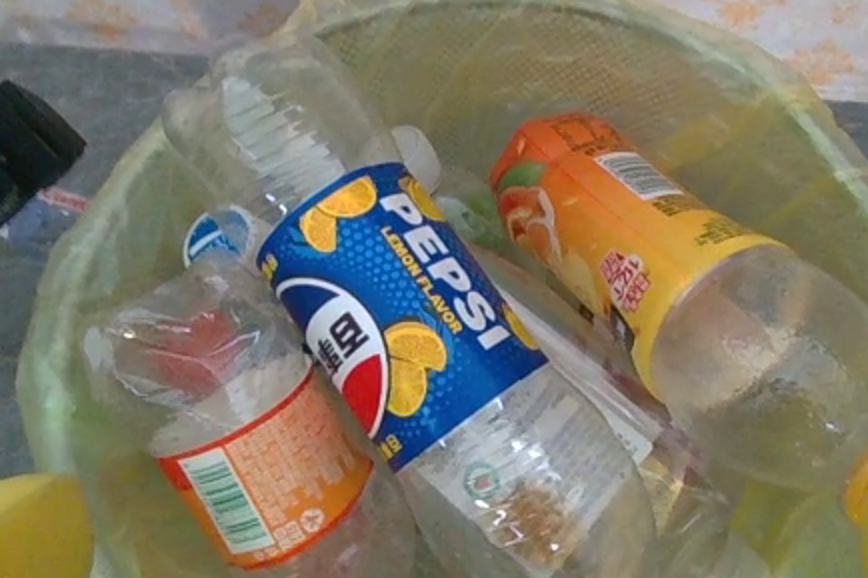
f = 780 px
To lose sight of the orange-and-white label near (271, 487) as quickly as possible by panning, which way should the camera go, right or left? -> Right
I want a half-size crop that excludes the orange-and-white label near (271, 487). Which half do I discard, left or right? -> Left
